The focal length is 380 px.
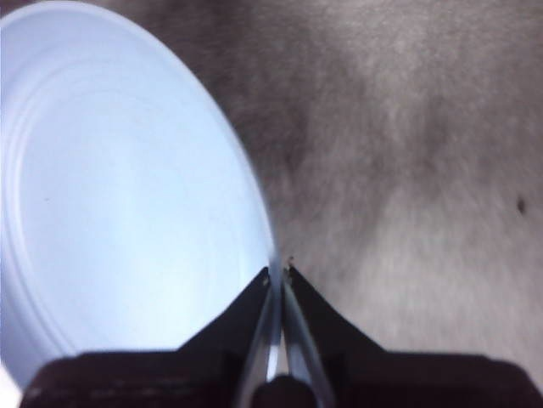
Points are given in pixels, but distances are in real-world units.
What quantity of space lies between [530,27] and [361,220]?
99 millimetres

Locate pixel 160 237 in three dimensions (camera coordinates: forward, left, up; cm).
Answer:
(17.3, 5.3, -1.6)

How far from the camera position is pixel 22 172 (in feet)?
0.628

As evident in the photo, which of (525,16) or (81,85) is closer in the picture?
(525,16)

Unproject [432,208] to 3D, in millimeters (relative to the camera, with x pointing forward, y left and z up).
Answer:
(166, -66, -3)

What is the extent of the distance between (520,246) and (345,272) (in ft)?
0.241

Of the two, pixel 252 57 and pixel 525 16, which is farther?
pixel 252 57

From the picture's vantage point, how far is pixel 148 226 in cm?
17.5

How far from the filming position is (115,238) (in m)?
0.183

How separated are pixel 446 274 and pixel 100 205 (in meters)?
0.161

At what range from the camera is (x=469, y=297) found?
0.540 feet

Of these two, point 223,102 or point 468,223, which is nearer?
point 468,223

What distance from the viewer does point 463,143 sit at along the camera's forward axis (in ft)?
0.517

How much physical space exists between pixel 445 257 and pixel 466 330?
3.3 cm

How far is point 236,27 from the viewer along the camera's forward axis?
19.0cm

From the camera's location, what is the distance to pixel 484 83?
0.152 m

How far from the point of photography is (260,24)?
18.5 centimetres
